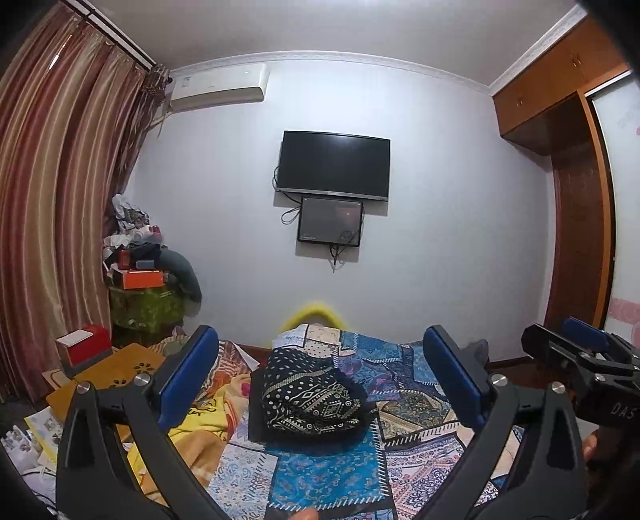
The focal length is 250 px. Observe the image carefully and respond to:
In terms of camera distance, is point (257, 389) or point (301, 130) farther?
point (301, 130)

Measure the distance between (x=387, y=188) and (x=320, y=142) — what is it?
0.53 m

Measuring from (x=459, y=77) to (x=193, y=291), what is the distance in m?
2.75

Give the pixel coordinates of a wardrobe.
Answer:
[576,199]

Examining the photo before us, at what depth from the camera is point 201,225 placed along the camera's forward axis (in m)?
1.60

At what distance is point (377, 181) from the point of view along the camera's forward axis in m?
1.50

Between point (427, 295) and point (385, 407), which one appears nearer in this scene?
point (385, 407)

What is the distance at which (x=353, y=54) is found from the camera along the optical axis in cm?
142.9

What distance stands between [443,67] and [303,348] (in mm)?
2246

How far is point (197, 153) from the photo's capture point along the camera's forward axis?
157.2 centimetres

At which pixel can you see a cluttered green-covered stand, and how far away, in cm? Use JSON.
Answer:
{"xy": [146, 303], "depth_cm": 119.1}

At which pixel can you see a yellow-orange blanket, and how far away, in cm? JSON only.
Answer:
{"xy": [199, 424], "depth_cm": 39.2}

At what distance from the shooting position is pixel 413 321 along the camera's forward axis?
5.366ft

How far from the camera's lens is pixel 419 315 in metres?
1.63

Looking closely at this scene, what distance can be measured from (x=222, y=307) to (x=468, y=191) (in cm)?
199.8

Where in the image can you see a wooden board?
(100, 379)

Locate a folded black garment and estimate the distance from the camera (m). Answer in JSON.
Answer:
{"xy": [310, 393], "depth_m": 0.429}

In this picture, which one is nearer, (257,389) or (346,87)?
(257,389)

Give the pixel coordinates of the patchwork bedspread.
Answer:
(331, 471)

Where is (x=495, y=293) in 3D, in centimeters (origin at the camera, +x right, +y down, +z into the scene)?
(141.9, 27.7, 161.3)

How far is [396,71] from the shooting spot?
1.48 metres

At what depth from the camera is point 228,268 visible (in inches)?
63.78

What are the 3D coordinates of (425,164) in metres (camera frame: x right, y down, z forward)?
(0.746, -0.670, 1.541)
